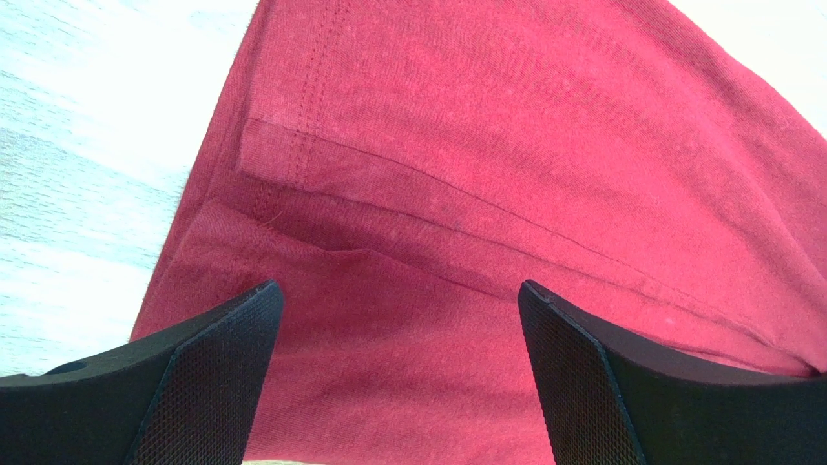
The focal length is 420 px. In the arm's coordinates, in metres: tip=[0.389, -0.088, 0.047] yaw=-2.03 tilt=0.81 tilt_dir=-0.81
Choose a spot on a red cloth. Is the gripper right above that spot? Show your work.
Red cloth: at (505, 146)
Spot straight below the gripper: (377, 274)
Gap right in the picture ≈ 0.059 m
Gap up in the picture ≈ 0.055 m
Picture right, in the arm's axes = (cos(yaw), sin(yaw)) = (cos(-2.03), sin(-2.03)) = (-0.443, -0.896)
Picture up, in the arm's axes = (-sin(yaw), cos(yaw)) = (0.896, -0.443)
Move = gap right · picture right + gap up · picture up = 0.059 · (-0.443, -0.896) + 0.055 · (0.896, -0.443) = (0.023, -0.077) m
Target = tip + move = (0.389, -0.088) + (0.023, -0.077) = (0.412, -0.165) m
Distance to move = √(0.023² + (-0.077)²) = 0.080 m
Lined up (within 0.02 m)? 0.080 ≥ 0.02, so no
